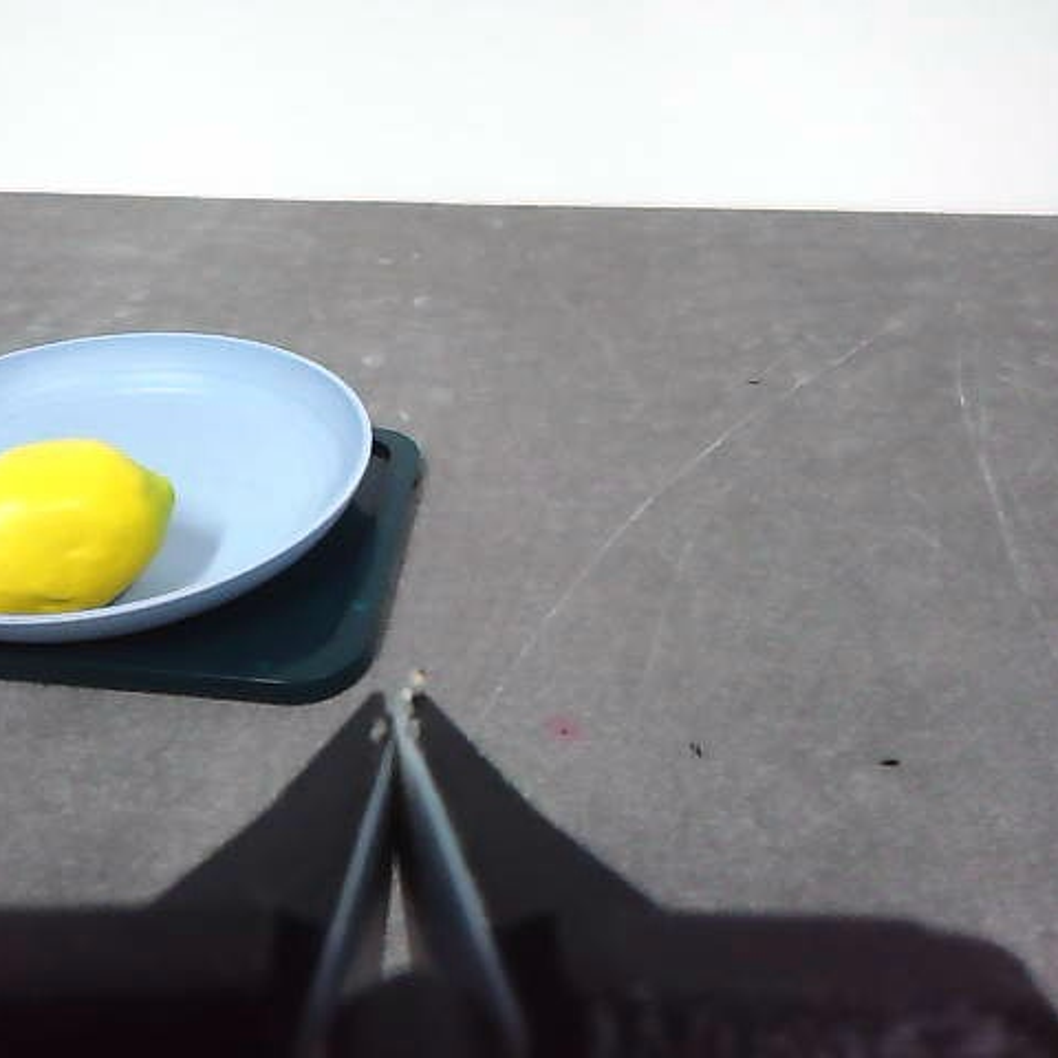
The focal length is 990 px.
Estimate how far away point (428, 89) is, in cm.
68.3
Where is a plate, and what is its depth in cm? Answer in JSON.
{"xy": [258, 439], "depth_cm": 40.6}
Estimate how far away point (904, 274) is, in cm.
59.0
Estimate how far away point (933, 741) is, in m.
0.285
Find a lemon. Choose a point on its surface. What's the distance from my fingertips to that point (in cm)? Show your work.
Where the fingertips would meet: at (404, 764), depth: about 12.3 cm
Lemon: at (49, 527), depth: about 29.4 cm
Ahead = object depth - fingertip depth = 29.4 - 12.3 = 17.1 cm
Right of the fingertips: about -10.4 cm
Down from the fingertips: about -2.9 cm
Straight-line distance = sqrt(ahead^2 + right^2 + down^2) = sqrt(17.1^2 + (-10.4)^2 + (-2.9)^2) = 20.2 cm
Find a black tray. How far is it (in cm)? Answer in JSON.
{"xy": [298, 638], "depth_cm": 31.8}
